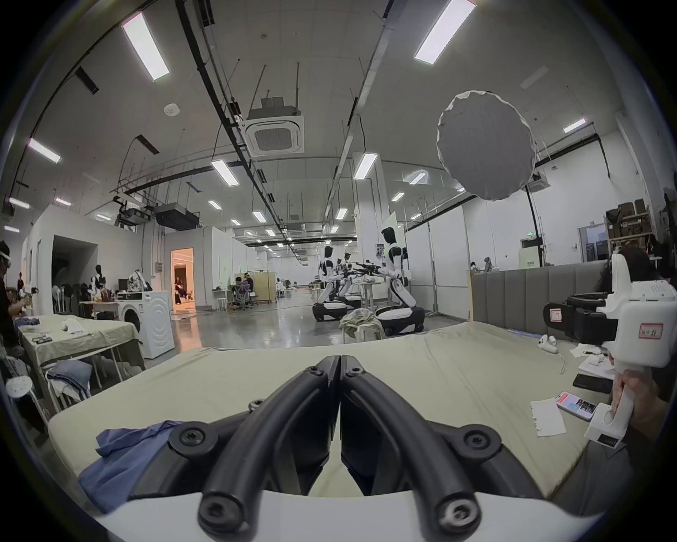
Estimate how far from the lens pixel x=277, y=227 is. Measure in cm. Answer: The depth is 869.4 cm.
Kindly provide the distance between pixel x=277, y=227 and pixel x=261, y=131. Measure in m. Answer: roughly 6.304 m
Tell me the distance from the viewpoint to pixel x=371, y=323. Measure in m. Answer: Approximately 1.715 m.
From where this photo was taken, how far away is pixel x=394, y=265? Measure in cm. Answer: 273.5 cm from the camera.
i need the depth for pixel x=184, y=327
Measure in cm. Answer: The depth is 370.5 cm.
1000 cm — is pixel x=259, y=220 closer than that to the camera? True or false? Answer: True.
